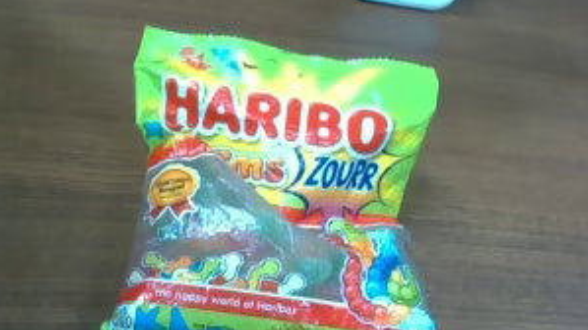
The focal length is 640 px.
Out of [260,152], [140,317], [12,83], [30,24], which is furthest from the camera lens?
[30,24]

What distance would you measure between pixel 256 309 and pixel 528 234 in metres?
0.19

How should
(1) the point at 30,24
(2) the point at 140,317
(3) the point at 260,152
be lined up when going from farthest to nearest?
(1) the point at 30,24
(3) the point at 260,152
(2) the point at 140,317

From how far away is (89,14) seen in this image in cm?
37.9

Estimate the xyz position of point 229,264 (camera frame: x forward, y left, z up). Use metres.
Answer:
(0.240, 0.025, -0.038)

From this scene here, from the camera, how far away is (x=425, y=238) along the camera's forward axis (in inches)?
13.21

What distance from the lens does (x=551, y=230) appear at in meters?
0.37

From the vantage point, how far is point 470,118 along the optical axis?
1.400ft

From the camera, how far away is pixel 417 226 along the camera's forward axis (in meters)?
0.34

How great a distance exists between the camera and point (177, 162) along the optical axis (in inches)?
10.85

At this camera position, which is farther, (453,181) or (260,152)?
(453,181)

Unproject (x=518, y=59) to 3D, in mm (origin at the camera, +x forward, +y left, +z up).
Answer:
(501, -159, 76)

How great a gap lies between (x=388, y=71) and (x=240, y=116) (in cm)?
7.2

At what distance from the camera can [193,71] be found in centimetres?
29.8

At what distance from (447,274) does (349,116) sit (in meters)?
0.09

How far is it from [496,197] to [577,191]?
59 mm

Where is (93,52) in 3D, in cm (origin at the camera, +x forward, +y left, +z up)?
(35.4, 11.5, 6.5)

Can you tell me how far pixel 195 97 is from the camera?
0.964 ft

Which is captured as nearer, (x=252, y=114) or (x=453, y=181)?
(x=252, y=114)

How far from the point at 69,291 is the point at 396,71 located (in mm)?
177

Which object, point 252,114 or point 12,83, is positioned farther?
point 12,83

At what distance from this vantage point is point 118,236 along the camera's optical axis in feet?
0.89

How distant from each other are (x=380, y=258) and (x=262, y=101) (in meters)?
0.09
